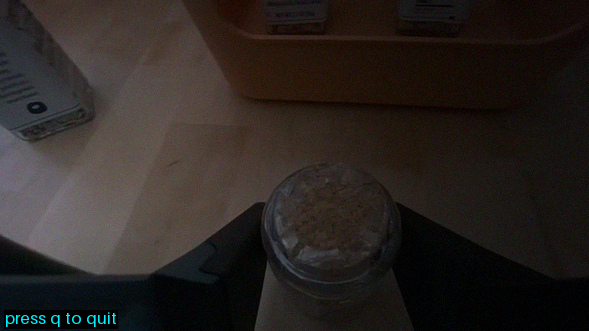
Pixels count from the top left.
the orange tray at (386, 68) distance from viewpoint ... 140 millimeters
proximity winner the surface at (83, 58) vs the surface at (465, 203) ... the surface at (465, 203)
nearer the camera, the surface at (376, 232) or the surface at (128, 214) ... the surface at (376, 232)
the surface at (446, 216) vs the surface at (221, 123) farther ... the surface at (221, 123)
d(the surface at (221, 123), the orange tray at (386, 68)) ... 94 millimeters
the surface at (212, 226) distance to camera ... 138 millimeters
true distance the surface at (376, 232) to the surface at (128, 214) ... 124 millimeters
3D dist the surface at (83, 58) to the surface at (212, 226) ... 177 millimeters
